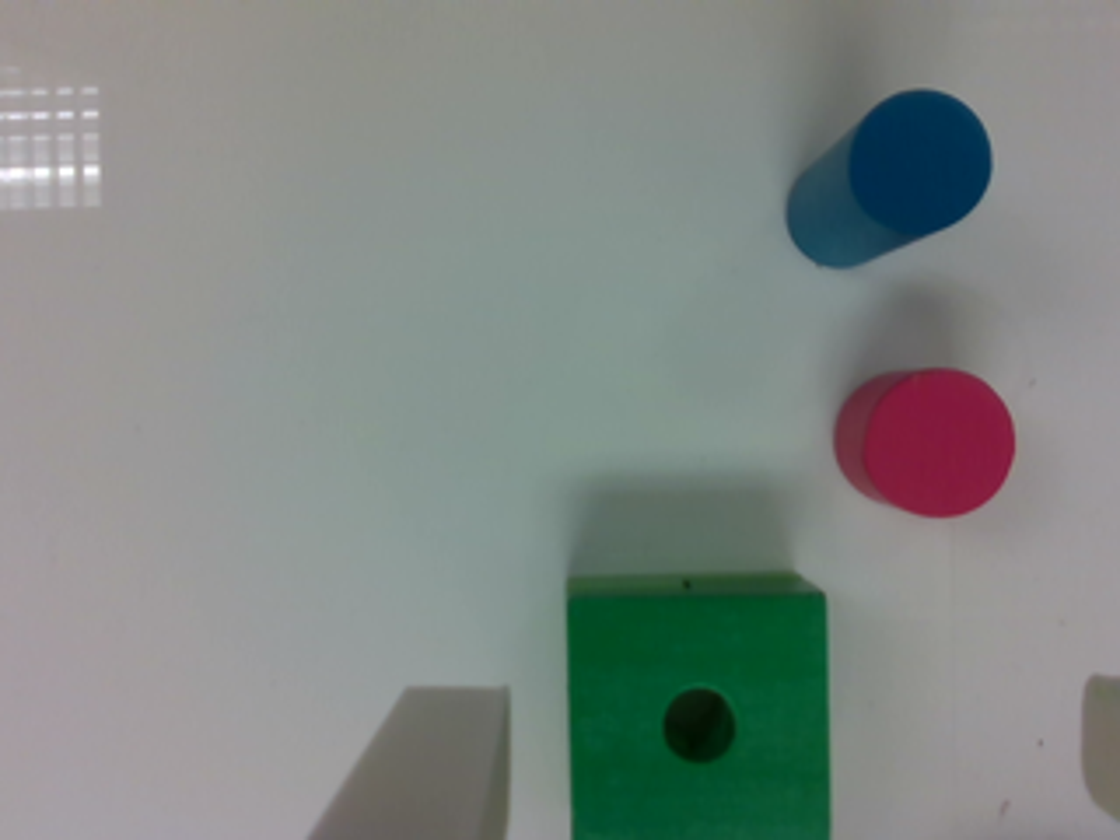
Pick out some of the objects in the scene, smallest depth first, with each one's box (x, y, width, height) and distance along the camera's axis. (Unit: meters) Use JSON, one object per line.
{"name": "blue cylinder", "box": [788, 91, 206, 179], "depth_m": 0.216}
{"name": "red cylinder", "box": [833, 368, 182, 150], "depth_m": 0.252}
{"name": "green cube", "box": [567, 574, 263, 266], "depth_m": 0.265}

